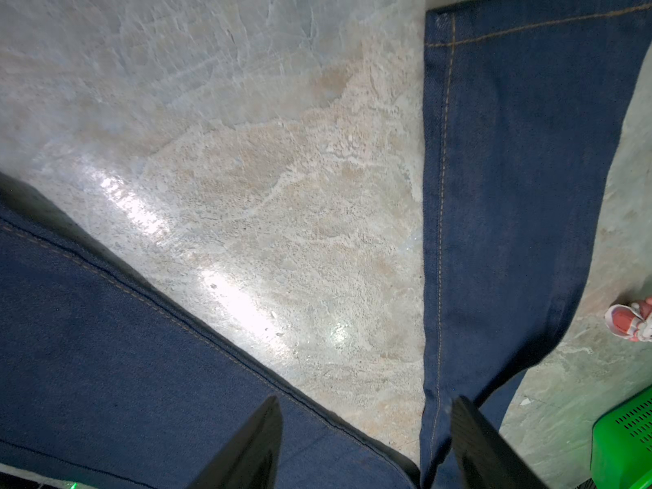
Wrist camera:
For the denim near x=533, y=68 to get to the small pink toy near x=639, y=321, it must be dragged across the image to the right.
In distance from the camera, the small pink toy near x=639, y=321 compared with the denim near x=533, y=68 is farther.
